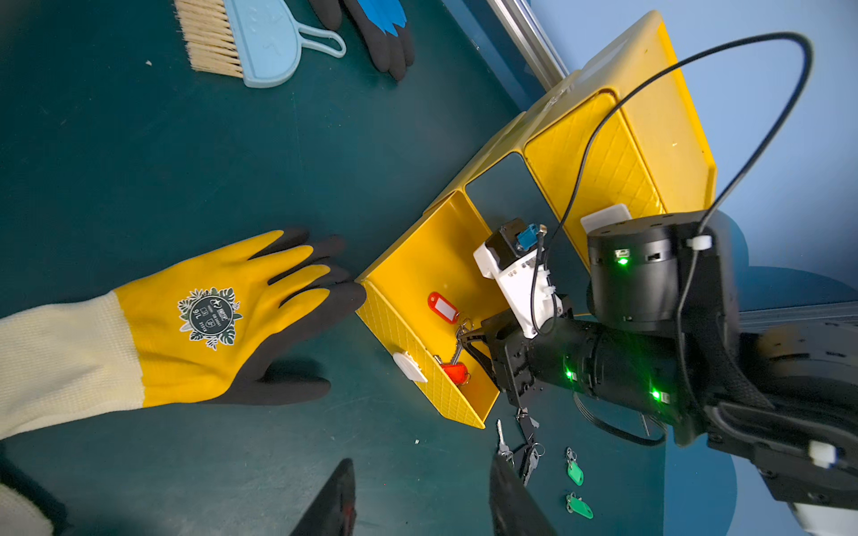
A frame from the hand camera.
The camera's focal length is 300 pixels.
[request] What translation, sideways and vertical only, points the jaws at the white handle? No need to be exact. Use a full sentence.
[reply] The sideways and vertical offset from the gripper's axis to the white handle is 112mm to the left and 169mm up.
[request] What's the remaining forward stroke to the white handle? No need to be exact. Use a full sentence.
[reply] Along the gripper's pointing direction, the white handle lies ahead of the fingertips by 335mm.
